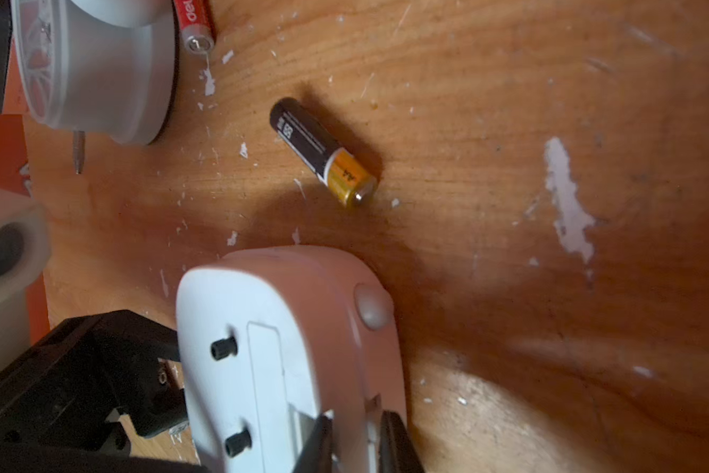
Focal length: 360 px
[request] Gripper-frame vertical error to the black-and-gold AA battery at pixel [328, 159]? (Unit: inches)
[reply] 2.1 up
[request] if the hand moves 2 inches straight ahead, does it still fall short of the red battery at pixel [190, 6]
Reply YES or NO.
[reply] YES.
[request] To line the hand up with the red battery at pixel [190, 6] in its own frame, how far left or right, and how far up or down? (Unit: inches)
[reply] 3.2 to the left, 4.0 up
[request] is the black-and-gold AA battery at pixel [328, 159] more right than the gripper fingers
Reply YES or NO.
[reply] NO.
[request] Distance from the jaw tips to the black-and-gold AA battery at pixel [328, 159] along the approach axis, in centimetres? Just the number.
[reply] 5.3
